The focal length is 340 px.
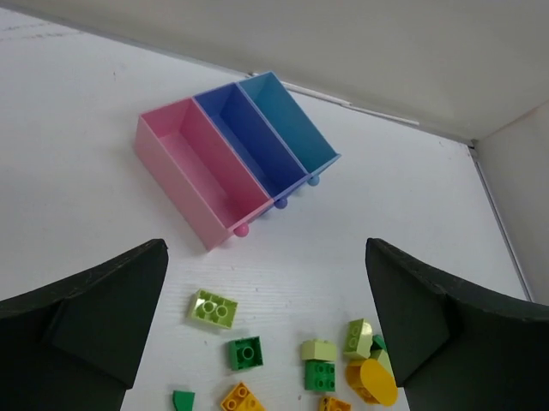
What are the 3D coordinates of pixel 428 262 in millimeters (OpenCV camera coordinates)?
(269, 93, 593)

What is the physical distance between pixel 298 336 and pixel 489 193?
2.096 ft

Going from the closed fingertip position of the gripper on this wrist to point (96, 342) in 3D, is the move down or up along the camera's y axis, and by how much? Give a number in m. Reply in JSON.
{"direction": "down", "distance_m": 0.021}

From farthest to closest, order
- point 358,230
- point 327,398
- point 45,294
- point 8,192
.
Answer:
point 358,230 → point 327,398 → point 8,192 → point 45,294

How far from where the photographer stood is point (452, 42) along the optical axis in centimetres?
58.8

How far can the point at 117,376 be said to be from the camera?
0.106m

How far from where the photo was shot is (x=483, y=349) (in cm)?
6.6

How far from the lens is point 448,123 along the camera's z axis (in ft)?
2.672

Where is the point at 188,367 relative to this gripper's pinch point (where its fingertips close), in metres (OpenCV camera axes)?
(-0.088, 0.151, 0.205)

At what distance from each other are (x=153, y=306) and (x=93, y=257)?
0.862 ft

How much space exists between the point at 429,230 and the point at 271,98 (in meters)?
0.380

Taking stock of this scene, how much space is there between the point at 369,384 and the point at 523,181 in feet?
2.212

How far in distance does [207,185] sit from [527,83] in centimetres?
71.7

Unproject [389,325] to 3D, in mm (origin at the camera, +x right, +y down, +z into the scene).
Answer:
(41, 42, 121)

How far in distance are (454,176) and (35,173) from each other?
0.767 m

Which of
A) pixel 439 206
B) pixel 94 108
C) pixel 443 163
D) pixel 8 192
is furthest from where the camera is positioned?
pixel 443 163

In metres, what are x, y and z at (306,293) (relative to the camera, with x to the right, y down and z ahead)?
(0.040, 0.113, 0.455)

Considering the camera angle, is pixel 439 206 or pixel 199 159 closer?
pixel 199 159

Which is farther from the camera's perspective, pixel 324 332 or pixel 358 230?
pixel 358 230

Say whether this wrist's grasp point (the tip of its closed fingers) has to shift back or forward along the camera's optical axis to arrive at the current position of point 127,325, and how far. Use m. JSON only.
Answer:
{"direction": "back", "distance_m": 0.036}

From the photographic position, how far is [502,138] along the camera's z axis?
848mm

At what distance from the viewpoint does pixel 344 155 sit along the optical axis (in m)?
0.606

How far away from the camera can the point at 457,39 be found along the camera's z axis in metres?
0.585

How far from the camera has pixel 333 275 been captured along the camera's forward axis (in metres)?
0.487

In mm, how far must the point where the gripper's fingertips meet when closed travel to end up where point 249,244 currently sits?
299

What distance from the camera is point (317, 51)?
0.582 metres
